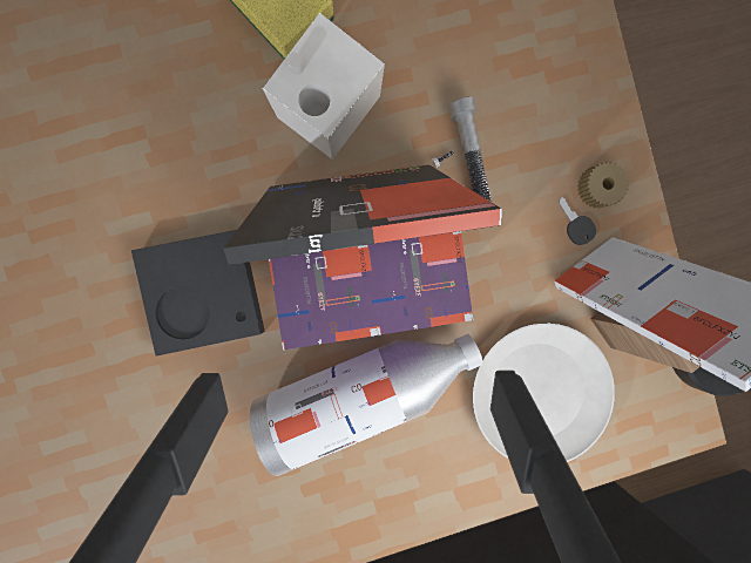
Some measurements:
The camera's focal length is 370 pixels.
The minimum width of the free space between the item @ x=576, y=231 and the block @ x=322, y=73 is 203 mm.
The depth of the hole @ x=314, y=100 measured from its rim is 35 mm.
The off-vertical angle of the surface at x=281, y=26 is 90 deg.
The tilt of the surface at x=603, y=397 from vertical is 56 deg.
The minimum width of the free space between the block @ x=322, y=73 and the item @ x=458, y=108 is 65 mm.
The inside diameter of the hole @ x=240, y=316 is 10 mm.
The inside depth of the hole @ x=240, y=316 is 3 mm.
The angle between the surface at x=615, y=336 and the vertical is 0 deg.
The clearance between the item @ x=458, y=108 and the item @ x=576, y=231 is 72 mm.
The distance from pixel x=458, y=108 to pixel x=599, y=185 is 154 mm.
